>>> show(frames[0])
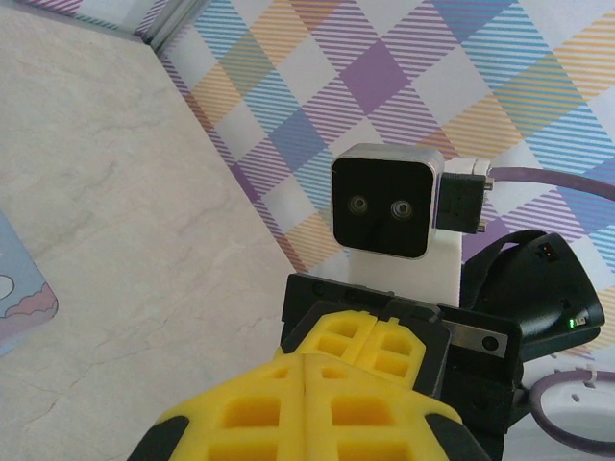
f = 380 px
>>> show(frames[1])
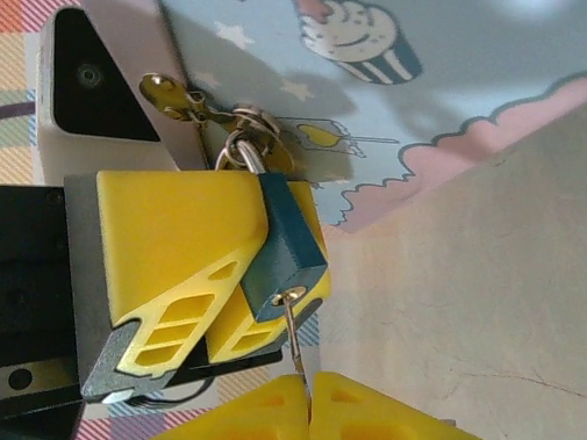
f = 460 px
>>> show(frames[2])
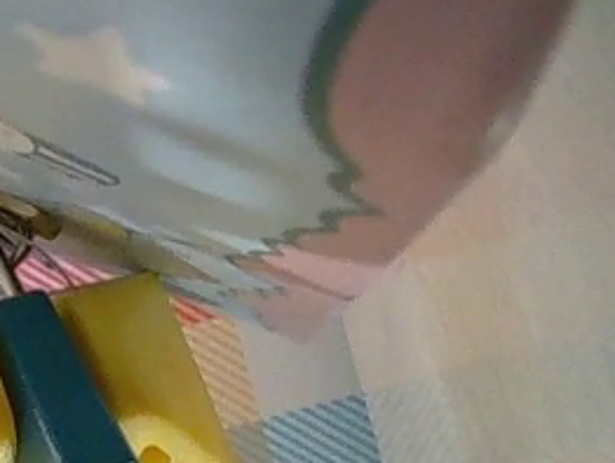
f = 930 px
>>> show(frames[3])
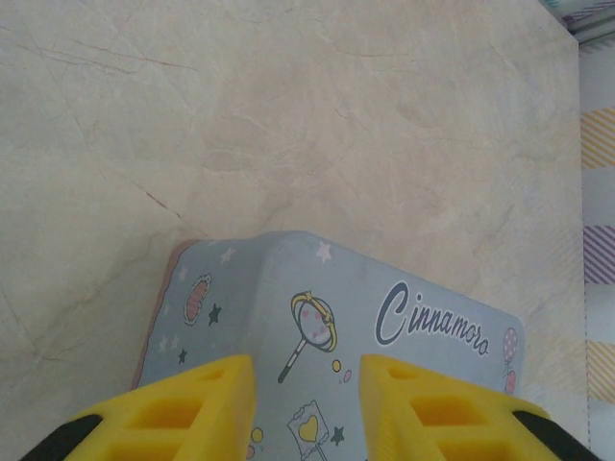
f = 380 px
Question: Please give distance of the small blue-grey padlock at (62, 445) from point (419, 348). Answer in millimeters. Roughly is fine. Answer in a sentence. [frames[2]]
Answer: Going straight from the small blue-grey padlock at (62, 445) to point (419, 348) covers 367 millimetres.

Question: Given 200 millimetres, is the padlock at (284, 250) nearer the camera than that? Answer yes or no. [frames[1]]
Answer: Yes

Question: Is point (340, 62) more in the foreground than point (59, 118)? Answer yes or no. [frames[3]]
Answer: No

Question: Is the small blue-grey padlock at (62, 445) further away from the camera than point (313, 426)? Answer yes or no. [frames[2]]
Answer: No

